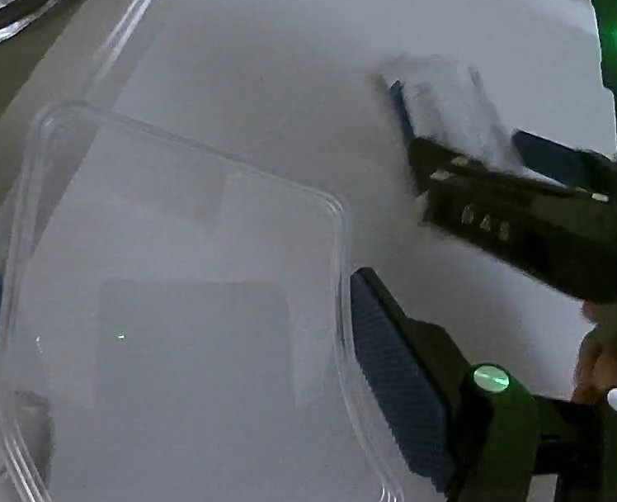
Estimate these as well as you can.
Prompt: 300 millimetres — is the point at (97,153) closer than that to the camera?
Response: yep

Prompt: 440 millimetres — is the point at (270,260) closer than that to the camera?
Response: yep

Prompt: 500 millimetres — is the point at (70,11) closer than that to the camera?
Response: yep

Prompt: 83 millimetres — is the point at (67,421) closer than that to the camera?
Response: nope

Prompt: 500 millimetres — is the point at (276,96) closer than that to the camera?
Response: yep

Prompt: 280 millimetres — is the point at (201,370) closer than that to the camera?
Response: yep

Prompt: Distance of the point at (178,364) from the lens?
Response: 180 millimetres

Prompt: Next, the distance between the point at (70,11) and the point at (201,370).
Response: 196 millimetres

